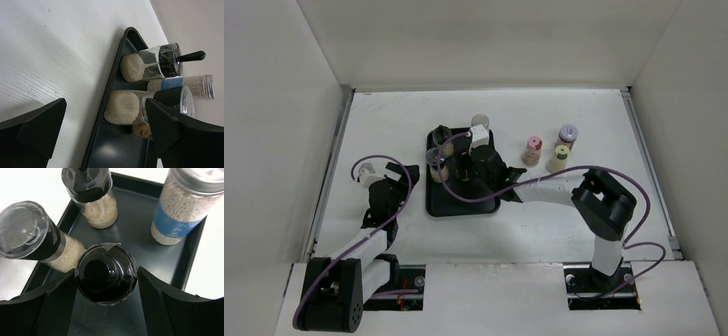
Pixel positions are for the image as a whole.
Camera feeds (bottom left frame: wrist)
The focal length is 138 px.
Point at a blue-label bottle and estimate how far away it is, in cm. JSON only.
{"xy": [182, 206], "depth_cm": 13.6}
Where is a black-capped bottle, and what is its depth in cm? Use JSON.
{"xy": [106, 273], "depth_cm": 10.8}
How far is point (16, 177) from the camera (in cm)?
33.6
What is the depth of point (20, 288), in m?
0.257
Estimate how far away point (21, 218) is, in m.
0.134
